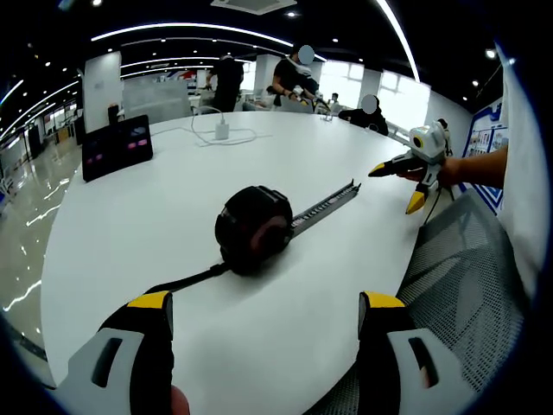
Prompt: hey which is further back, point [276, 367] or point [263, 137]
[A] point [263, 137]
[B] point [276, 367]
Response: [A] point [263, 137]

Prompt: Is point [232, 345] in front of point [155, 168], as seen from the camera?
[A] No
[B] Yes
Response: [B] Yes

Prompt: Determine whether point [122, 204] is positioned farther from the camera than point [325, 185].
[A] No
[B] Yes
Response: [A] No

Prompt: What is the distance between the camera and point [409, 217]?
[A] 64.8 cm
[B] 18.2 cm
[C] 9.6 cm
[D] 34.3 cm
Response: [D] 34.3 cm

